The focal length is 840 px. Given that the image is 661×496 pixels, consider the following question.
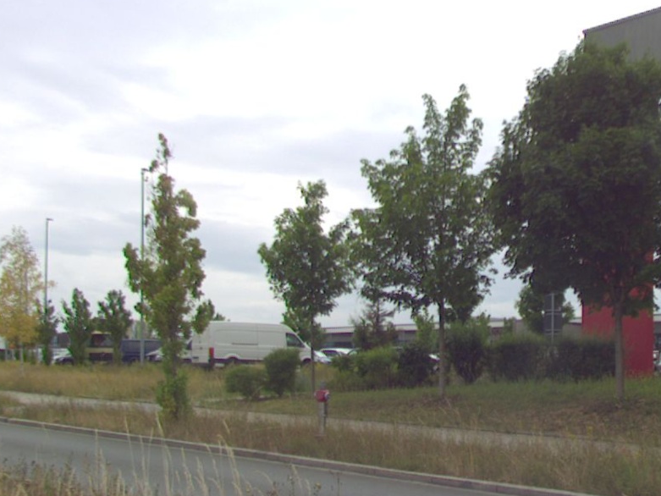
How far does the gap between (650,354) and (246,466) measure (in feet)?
54.2

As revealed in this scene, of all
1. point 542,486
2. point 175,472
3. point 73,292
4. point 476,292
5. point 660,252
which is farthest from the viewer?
point 73,292

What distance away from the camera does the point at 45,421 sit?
20.1 meters

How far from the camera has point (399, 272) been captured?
71.4 ft

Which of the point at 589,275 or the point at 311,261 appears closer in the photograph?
the point at 589,275

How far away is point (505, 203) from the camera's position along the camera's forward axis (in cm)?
1823

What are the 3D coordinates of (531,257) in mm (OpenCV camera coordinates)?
(4262, 189, 17633)

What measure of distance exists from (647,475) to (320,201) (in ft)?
60.3

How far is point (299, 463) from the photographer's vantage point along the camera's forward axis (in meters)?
12.9

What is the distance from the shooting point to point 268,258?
84.4 ft

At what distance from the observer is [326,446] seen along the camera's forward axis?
13.3 meters

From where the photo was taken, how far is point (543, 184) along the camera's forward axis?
1649 cm

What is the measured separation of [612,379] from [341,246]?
9116mm

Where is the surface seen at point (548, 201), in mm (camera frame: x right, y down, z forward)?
(4266, -897, 16327)

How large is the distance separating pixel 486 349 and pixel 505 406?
7240 mm

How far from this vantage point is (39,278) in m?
42.8

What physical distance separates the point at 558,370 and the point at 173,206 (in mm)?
13035

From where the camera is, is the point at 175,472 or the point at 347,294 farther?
the point at 347,294

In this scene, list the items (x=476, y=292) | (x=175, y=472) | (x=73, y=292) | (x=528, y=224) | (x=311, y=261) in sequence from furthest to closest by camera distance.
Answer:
1. (x=73, y=292)
2. (x=311, y=261)
3. (x=476, y=292)
4. (x=528, y=224)
5. (x=175, y=472)

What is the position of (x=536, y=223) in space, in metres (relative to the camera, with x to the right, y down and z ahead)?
(4.38, -0.52, 17.76)

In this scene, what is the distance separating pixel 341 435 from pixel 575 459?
5.77m

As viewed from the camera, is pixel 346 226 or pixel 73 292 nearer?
pixel 346 226

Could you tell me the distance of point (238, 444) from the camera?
14.8 metres
